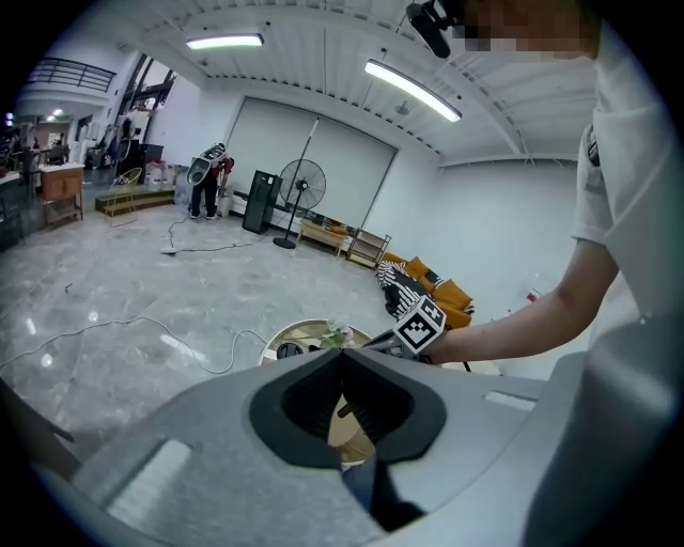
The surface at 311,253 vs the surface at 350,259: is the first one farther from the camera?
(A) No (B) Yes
(A)
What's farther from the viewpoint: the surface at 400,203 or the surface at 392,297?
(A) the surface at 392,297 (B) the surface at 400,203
(B)
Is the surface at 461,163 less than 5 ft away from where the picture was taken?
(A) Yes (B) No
(B)
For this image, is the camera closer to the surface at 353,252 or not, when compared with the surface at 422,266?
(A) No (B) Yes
(A)
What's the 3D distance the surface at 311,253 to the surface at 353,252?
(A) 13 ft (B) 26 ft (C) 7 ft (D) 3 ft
(D)
